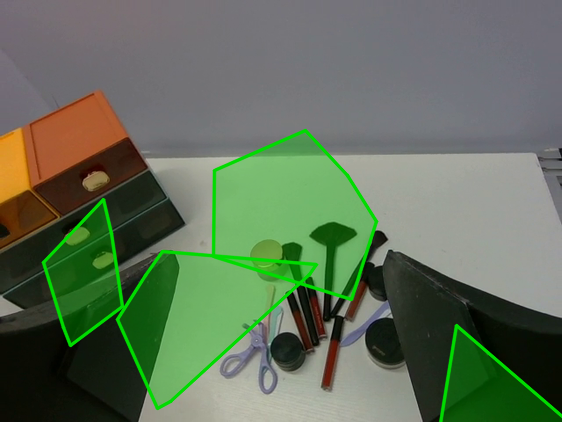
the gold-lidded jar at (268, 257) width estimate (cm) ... 5.2
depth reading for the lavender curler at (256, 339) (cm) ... 52.6
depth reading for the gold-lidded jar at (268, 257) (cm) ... 57.2
